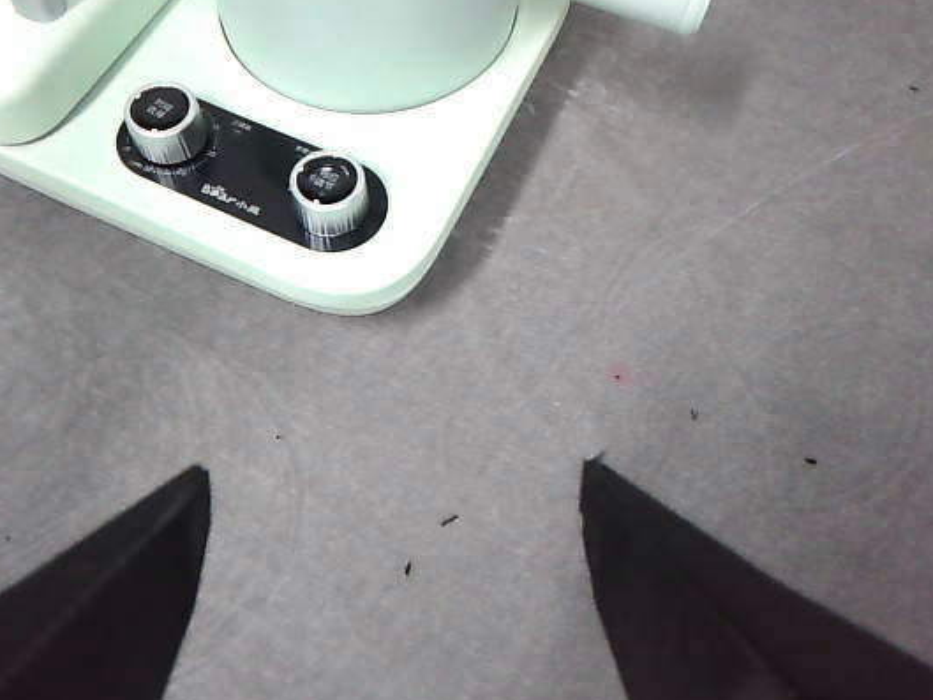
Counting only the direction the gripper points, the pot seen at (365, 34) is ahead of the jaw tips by 25.1 cm.
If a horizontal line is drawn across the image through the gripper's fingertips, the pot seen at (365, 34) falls above it.
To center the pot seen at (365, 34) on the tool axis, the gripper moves 1.2 cm left and 5.5 cm up.
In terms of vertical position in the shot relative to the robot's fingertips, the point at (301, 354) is further up.
